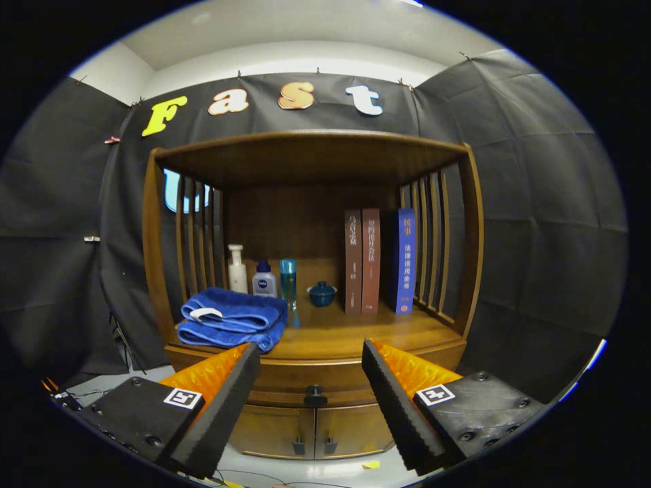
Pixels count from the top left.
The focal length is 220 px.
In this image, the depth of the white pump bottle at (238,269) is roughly 19.6 inches.
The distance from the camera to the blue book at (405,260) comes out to 18.1 inches.
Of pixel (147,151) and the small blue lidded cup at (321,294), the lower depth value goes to the small blue lidded cup at (321,294).
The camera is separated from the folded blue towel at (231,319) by 12.8 inches.
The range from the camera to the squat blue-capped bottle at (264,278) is 20.6 inches.
